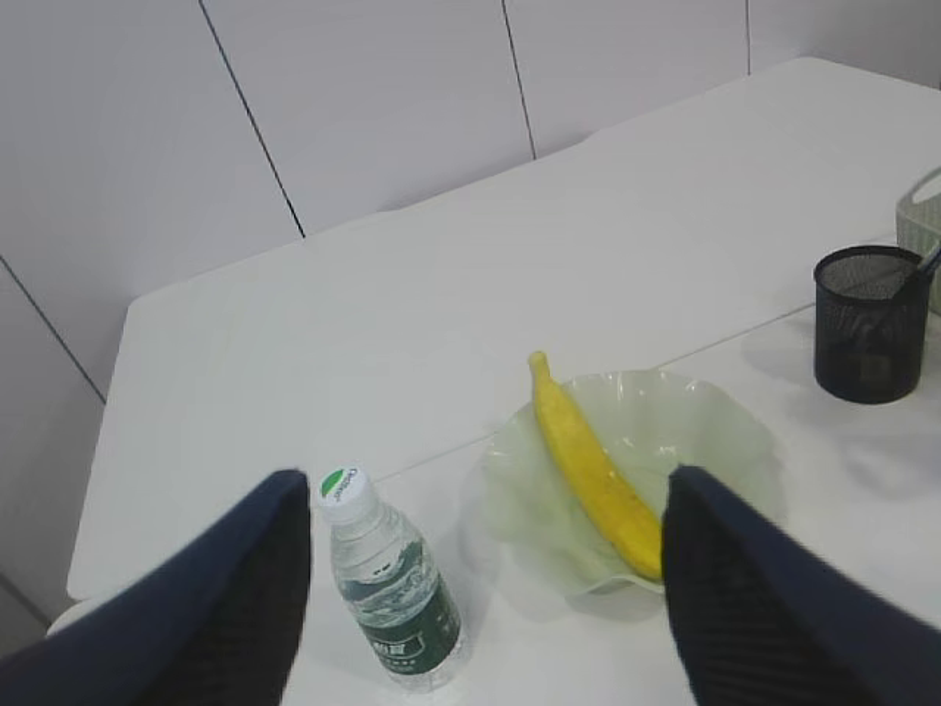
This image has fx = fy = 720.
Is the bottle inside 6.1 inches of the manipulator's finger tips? no
